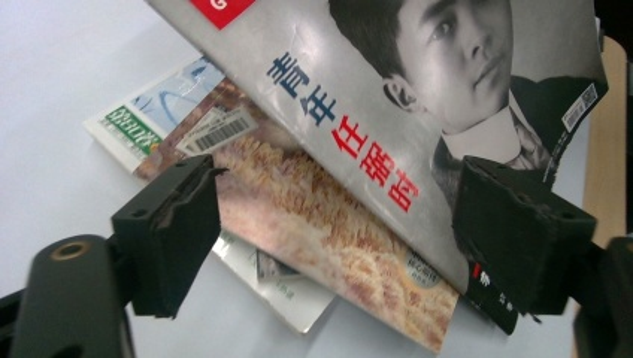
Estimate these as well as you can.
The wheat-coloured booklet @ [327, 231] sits 170 millimetres from the camera.
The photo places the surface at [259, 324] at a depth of 174 millimetres.
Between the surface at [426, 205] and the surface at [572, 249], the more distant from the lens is the surface at [426, 205].
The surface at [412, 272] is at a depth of 166 millimetres.
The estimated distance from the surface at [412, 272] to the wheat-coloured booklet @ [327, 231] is 48 millimetres.
